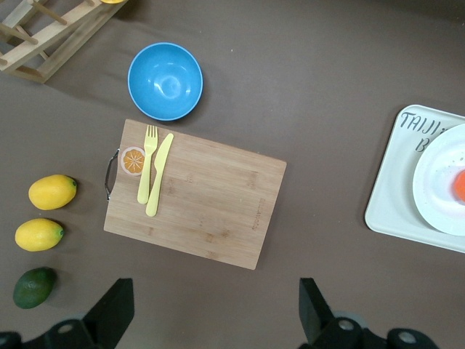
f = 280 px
[request] is the orange at (133, 156) narrow enough for a gripper opening of 25 millimetres? Answer yes or no.
[reply] No.
[request] Moving the orange at (133, 156) toward the plate at (441, 163): is that a move to the left or to the right in this view?
[reply] Right.
[request] Which vertical direction in the frame gets the orange at (133, 156) over to the tray at (393, 214)?
[reply] Down.
[request] Relative to the orange at (133, 156), is the tray at (393, 214) on the left or the right in the image?
[reply] Right.
